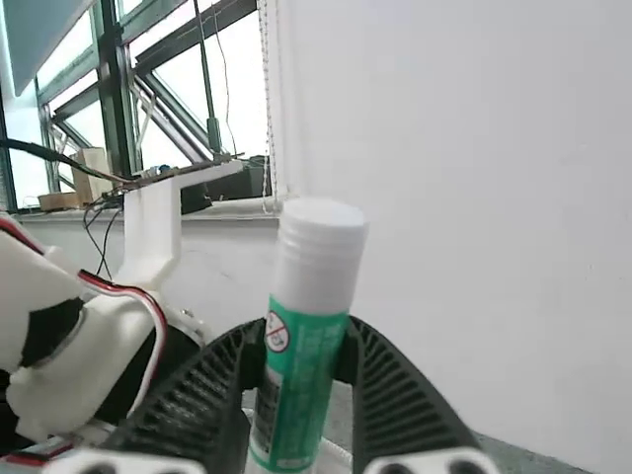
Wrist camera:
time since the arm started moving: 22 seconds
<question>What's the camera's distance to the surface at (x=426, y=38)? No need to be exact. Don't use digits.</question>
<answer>four hundred seventy-nine millimetres</answer>
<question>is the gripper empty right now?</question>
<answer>no, it's holding something</answer>
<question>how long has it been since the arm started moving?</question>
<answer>it's been 22 seconds since the arm started moving.</answer>
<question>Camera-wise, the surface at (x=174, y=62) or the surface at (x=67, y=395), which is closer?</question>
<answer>the surface at (x=67, y=395)</answer>
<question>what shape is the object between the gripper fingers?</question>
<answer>a cylinder</answer>
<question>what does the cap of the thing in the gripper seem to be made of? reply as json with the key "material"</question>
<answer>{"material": "plastic"}</answer>
